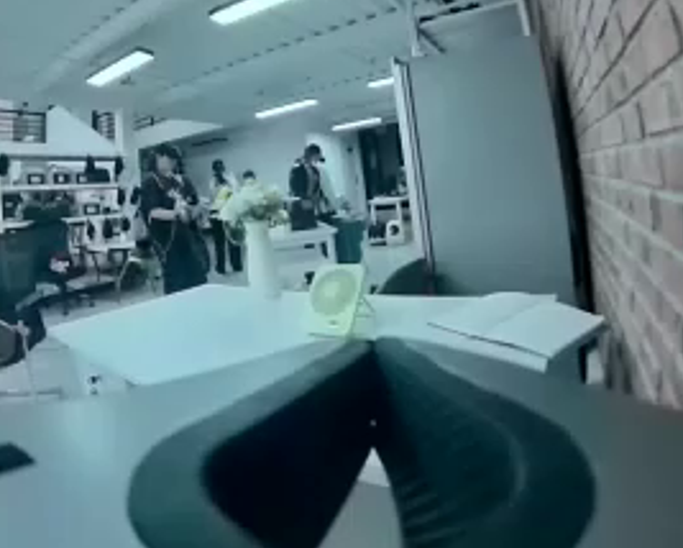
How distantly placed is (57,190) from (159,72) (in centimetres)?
192.1

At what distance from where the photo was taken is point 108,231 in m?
4.36

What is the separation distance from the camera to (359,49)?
3681 millimetres

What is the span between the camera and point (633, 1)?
268mm

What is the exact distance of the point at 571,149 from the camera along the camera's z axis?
1277 mm

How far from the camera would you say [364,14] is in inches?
134.20

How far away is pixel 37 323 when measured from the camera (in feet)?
10.66

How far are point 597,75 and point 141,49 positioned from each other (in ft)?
13.22

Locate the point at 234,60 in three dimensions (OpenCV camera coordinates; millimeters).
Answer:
(-1353, -2454, 4059)

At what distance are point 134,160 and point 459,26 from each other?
4.14 m

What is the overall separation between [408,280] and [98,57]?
14.425 ft

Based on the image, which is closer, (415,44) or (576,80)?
(576,80)

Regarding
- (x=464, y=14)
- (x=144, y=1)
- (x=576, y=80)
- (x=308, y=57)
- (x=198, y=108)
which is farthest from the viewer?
(x=198, y=108)

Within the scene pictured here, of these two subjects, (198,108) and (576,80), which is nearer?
(576,80)

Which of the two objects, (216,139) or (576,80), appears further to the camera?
(216,139)

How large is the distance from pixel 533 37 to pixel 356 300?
41.28 inches

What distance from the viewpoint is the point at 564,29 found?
825 mm

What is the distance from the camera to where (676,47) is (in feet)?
0.69

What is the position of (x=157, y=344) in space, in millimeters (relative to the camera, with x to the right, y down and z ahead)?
(-436, 183, 930)

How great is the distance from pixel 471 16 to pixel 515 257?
1282mm

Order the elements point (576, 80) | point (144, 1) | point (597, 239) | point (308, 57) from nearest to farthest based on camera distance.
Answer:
point (576, 80) < point (597, 239) < point (144, 1) < point (308, 57)

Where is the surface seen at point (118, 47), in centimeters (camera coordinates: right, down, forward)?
(-250.4, -225.3, 341.6)

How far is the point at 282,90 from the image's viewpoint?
400.9 centimetres
